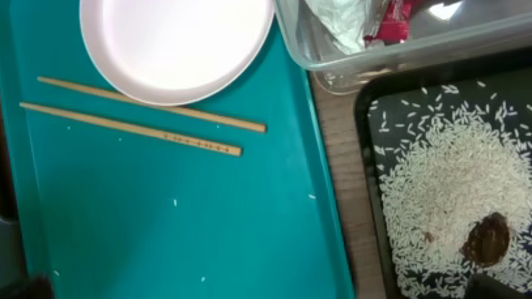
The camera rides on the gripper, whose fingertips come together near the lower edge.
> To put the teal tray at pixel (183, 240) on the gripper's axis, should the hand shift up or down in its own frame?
down
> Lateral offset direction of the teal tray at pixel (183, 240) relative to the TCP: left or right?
left
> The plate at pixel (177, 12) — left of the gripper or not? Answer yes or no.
Yes.
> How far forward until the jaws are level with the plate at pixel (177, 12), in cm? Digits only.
33.3
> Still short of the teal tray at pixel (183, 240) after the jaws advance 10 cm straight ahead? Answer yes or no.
Yes.
